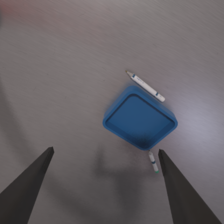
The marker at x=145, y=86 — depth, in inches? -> 15.1 in.
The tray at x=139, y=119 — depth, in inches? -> 17.4 in.
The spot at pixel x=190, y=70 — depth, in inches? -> 14.5 in.
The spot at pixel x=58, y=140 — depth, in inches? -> 19.7 in.
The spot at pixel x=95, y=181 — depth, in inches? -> 23.5 in.
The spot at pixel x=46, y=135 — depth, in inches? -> 19.4 in.
